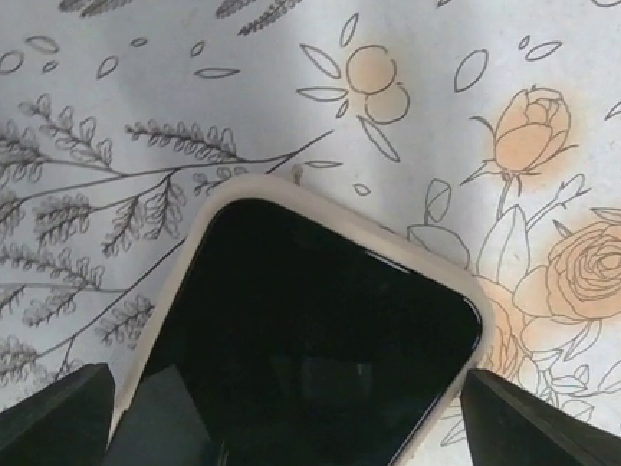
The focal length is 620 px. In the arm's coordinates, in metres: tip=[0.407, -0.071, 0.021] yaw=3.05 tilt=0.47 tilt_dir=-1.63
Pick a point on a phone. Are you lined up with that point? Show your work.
Phone: at (319, 327)
Spot straight below the gripper: (290, 372)
Error right in the picture ≈ 0.007 m
Error up in the picture ≈ 0.013 m
Picture right, in the arm's axes = (cos(yaw), sin(yaw)) = (cos(3.05), sin(3.05)) = (-0.996, 0.091)
Picture up, in the arm's axes = (-sin(yaw), cos(yaw)) = (-0.091, -0.996)
Move = error right × picture right + error up × picture up = 0.007 × (-0.996, 0.091) + 0.013 × (-0.091, -0.996) = (-0.008, -0.012) m
Goal = tip + move = (0.407, -0.071) + (-0.008, -0.012) = (0.399, -0.083) m
Distance to move = √((-0.008)² + (-0.012)²) = 0.014 m
Lined up (within 0.02 m)? 0.014 < 0.02, so yes
